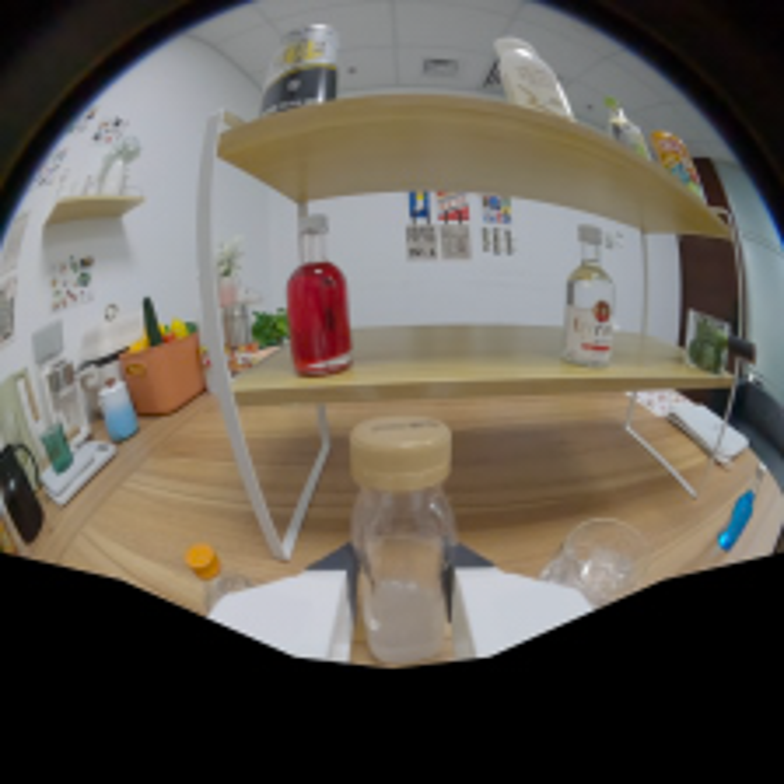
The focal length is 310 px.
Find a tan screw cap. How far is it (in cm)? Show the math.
Position in the image: (400, 453)
Opposite edges: (351, 455), (449, 455)
Size in the image = 449 - 351 = 98 px
Actual size ≈ 2.9 cm
Distance = focal length * actual size / size in the image = 310 * 2.9 / 98 = 9.2 cm
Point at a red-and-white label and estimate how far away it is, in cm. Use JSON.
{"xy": [593, 316], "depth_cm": 16.2}
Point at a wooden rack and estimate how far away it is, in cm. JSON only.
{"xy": [456, 358], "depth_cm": 20.4}
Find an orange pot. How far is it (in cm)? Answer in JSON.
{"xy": [162, 372], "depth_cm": 49.6}
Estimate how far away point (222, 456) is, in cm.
38.9
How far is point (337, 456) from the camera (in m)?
0.389
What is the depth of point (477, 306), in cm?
192.2
